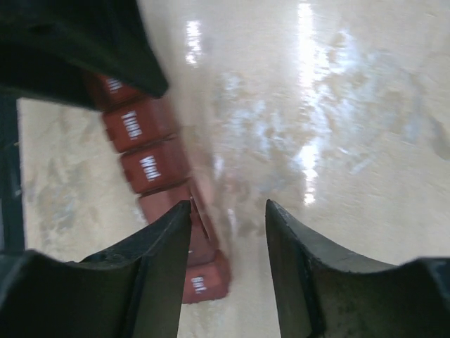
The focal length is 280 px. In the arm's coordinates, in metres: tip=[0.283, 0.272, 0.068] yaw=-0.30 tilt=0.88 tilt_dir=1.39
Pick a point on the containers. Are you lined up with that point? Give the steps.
Containers: pixel (151, 169)
Spot straight below the gripper: (239, 196)
Error right in the image ≈ -0.050 m
Error up in the image ≈ 0.020 m
Image right, in the arm's axes = (cos(yaw), sin(yaw)) = (cos(-0.30), sin(-0.30)) = (0.955, -0.296)
Image up, in the arm's axes = (-sin(yaw), cos(yaw)) = (0.296, 0.955)
Move = error right × image right + error up × image up = -0.050 × (0.955, -0.296) + 0.020 × (0.296, 0.955) = (-0.042, 0.034) m
Goal = tip + move = (0.283, 0.272) + (-0.042, 0.034) = (0.241, 0.306) m
Distance to move = √((-0.042)² + 0.034²) = 0.054 m
Lined up (within 0.02 m)? 0.054 ≥ 0.02, so no
